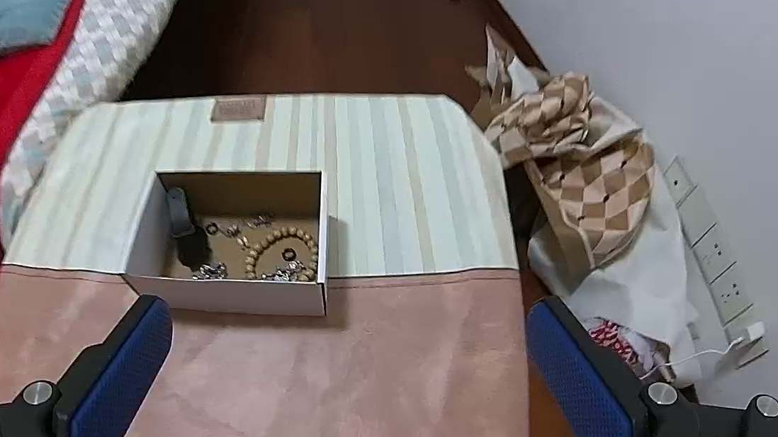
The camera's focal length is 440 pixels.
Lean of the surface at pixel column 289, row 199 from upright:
4°
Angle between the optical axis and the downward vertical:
35°
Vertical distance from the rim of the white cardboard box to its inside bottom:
69 mm
